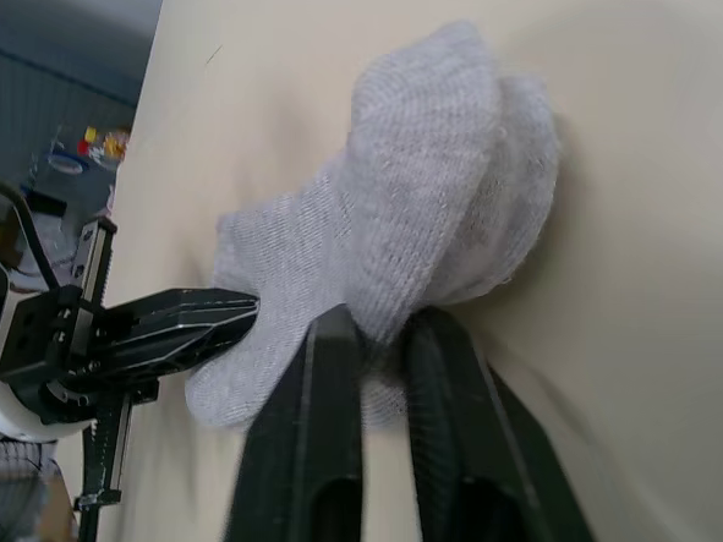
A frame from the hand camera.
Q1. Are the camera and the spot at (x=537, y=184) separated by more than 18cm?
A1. no

